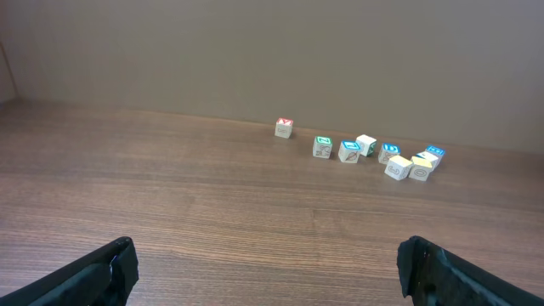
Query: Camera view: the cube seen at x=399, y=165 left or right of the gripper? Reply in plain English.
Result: To reach the cube seen at x=399, y=165, the hand has to go right.
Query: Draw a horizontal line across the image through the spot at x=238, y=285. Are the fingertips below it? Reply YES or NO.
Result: NO.
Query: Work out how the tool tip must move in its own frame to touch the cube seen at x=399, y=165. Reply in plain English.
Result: The hand-frame displacement from the fingertips to the cube seen at x=399, y=165 is 21.8 centimetres right, 15.4 centimetres down and 34.7 centimetres forward.
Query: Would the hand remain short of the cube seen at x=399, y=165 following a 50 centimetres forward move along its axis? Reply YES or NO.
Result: NO
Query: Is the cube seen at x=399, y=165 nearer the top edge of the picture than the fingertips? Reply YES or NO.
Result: YES.
